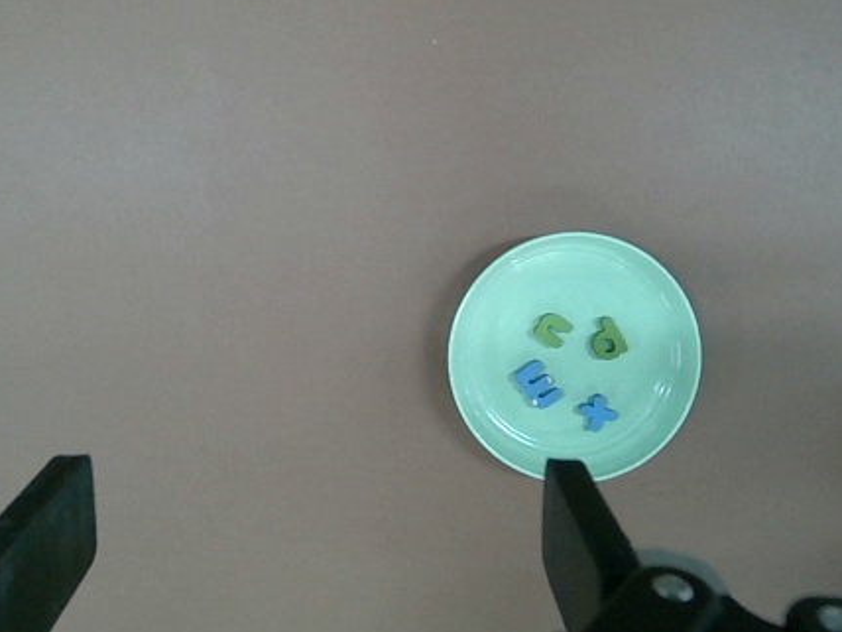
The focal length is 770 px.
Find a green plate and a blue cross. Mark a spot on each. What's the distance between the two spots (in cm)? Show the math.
Green plate: at (585, 278), depth ≈ 61.8 cm
Blue cross: at (593, 410), depth ≈ 61.5 cm
Gap across the image ≈ 10.7 cm
Depth gap = 61.8 − 61.5 = 0.3 cm
Total distance = √(gap across the image² + depth gap²) = √(10.7² + 0.3²) = 10.7 cm
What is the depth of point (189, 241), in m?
0.629
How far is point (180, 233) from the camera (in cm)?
62.9
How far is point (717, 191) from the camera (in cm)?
62.1
